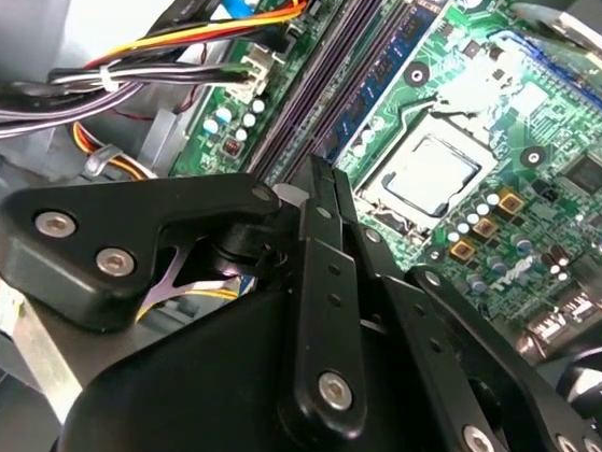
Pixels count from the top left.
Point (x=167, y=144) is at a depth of 24 cm.
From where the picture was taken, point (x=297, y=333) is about 7 cm away.
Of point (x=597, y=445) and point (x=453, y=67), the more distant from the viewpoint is point (x=453, y=67).
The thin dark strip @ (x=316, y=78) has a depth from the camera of 20 cm.
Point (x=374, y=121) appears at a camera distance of 22 cm.
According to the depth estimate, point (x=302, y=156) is 22 cm from the camera.
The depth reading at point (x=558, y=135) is 21 cm.
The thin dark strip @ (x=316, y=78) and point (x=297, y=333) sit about 15 cm from each other.
